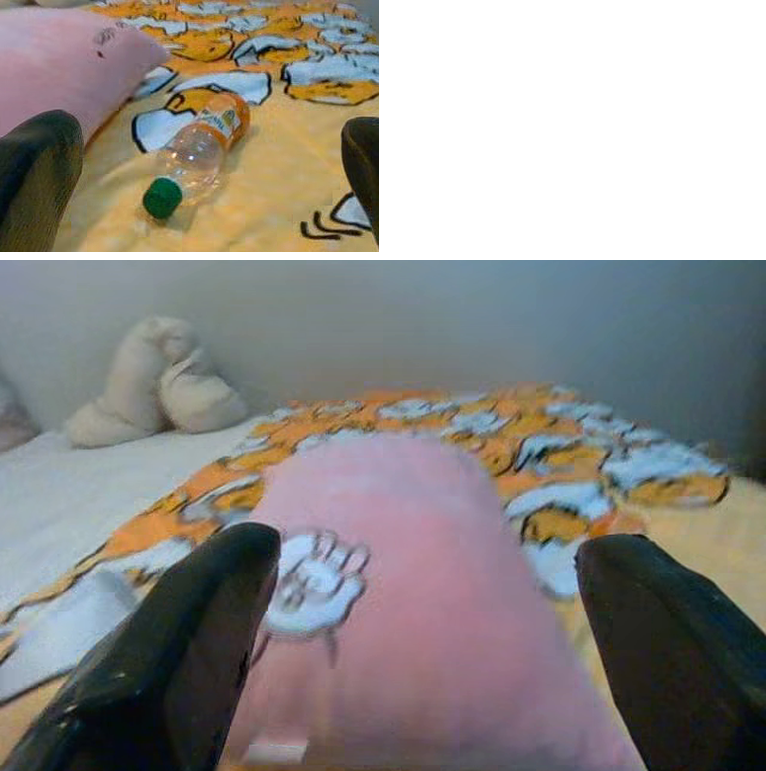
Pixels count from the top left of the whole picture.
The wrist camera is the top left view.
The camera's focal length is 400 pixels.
**how wide would u say the green cap near column 160, row 199 is**
28mm

**How much distance separates the camera from the green cap near column 160, row 199?**
337mm

